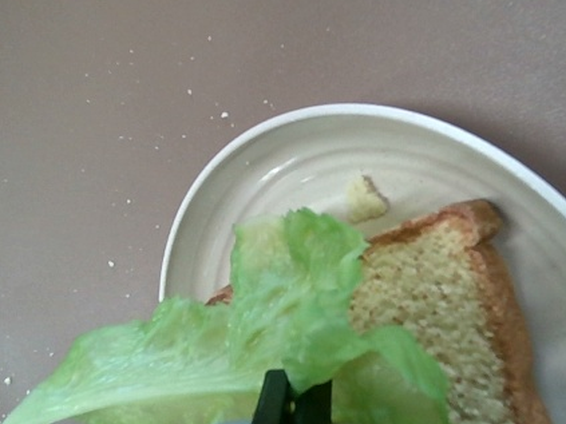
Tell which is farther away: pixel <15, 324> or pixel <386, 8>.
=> Pixel <15, 324>.
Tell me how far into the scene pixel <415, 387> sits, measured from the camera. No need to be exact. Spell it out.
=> Fifteen centimetres.
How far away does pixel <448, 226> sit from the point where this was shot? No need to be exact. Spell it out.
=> Fourteen centimetres.
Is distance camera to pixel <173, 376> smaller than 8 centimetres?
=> No.
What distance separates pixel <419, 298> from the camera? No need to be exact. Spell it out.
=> Fifteen centimetres.
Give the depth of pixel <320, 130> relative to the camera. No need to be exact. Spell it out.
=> Seventeen centimetres.
